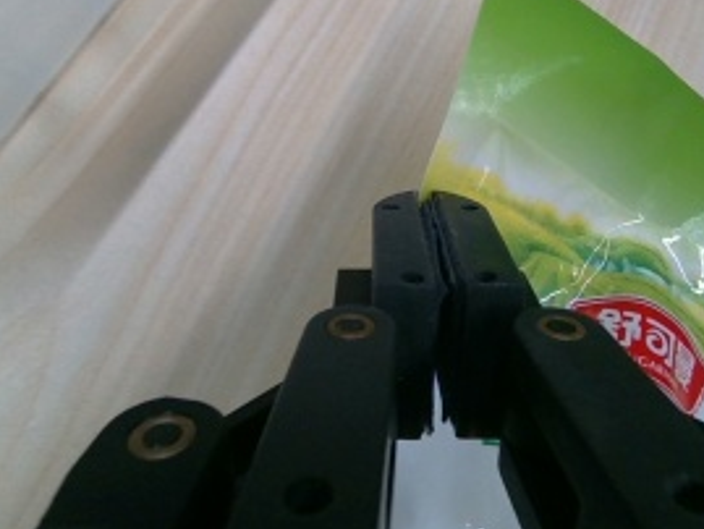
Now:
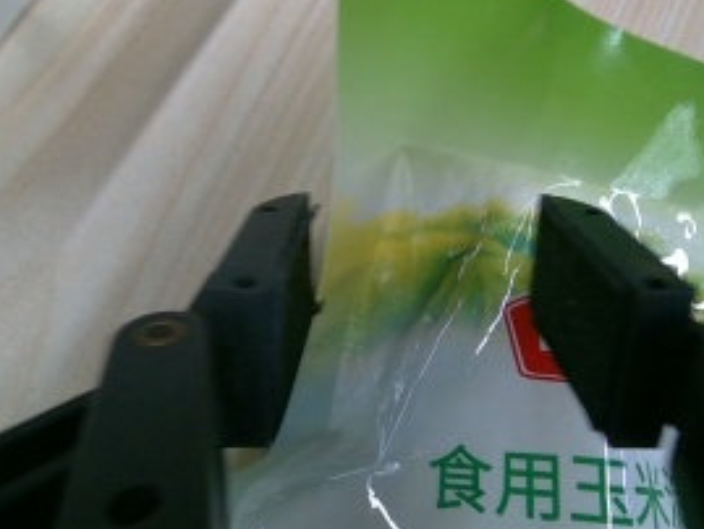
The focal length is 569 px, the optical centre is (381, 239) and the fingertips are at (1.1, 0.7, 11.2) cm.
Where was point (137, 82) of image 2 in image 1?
[132, 150]
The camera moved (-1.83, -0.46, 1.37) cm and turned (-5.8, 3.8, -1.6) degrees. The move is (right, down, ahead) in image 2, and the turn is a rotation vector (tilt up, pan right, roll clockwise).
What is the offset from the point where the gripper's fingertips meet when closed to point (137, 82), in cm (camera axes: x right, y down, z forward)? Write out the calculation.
Same point in image 1: (132, 150)
Lens distortion: small
With the camera's turn undone = (132, 150) rotated by (5.8, -3.8, 1.6) degrees = (83, 78)
Disparity in x = 83 - 137 = -54 px
Pixels from centre = 83 - 381 = -298 px
Depth = (focal length * move right - pixels from centre * move ahead) / disparity = (569 * (-1.83) - (-298) * 1.37) / (-54) = (-1041.27 - (-408.26)) / (-54) = -633.01 / (-54) = 11.7 cm
Right of the camera = (x - centre x) * depth / focal length = (137 - 381) * 11.7 / 569 = -5.0 cm
Down from the camera = (y - centre y) * depth / focal length = (82 - 239) * 11.7 / 569 = -3.2 cm
Offset = (right, down, depth) - fingertips = (-5.0, -3.2, 11.7) - (1.1, 0.7, 11.2) = (-6.1, -3.9, 0.5) cm
Is that point where the fingertips would close? no
